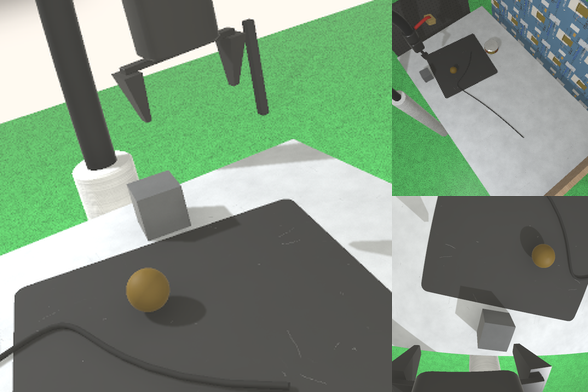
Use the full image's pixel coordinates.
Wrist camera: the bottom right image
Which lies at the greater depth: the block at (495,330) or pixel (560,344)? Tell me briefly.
Of the pair the block at (495,330) and pixel (560,344), the one farther out is pixel (560,344).
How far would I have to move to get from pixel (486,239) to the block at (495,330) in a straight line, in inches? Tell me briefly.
The 3D distance between pixel (486,239) and the block at (495,330) comes to 5.9 inches.
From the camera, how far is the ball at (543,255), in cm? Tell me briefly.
Along the camera's viewing axis, the ball at (543,255) is 25.1 centimeters out.
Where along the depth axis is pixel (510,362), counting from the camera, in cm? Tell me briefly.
The distance from the camera to pixel (510,362) is 158.6 centimeters.
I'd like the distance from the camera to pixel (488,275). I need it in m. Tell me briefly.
The camera sees pixel (488,275) at a depth of 0.292 meters.
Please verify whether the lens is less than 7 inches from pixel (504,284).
No
